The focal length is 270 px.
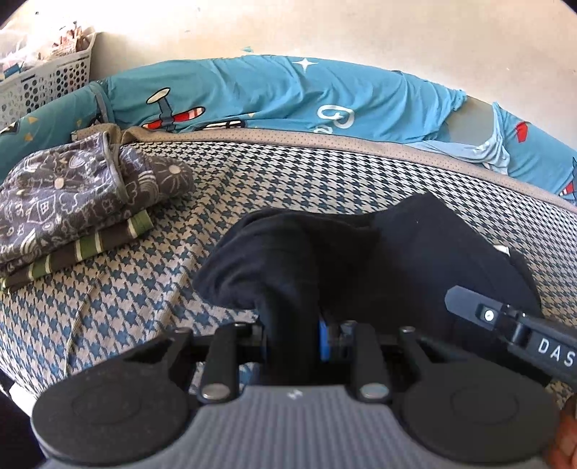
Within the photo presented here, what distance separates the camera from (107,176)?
26.0 cm

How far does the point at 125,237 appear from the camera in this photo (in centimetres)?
27.0

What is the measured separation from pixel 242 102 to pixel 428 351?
0.54m

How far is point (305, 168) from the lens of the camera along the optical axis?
0.43 m

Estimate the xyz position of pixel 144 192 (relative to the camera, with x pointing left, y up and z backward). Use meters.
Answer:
(0.182, 0.068, -0.287)

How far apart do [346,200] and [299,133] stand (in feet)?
0.67

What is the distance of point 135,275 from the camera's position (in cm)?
24.7

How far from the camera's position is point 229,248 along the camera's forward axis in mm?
134

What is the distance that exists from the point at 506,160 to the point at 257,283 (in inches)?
25.48

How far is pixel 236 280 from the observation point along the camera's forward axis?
127 millimetres

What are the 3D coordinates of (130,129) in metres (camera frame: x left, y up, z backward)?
(0.379, 0.277, -0.494)

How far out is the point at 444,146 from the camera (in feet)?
1.55

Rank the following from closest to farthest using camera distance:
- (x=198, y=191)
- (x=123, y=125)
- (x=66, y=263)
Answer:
(x=66, y=263) → (x=198, y=191) → (x=123, y=125)

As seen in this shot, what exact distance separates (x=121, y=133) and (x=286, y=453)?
69.1 cm

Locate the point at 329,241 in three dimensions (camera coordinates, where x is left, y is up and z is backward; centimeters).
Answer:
(-2.1, 0.5, -16.5)

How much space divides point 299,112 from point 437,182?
0.30 meters

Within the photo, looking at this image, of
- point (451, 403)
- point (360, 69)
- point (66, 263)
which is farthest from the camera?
point (360, 69)

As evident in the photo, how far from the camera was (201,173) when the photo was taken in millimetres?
402

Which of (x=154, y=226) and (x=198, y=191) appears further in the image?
(x=198, y=191)

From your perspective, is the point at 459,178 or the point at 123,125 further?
the point at 123,125

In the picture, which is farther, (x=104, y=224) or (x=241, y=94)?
(x=241, y=94)

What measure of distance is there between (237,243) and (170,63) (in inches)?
23.26

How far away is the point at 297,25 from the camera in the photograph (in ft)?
1.46
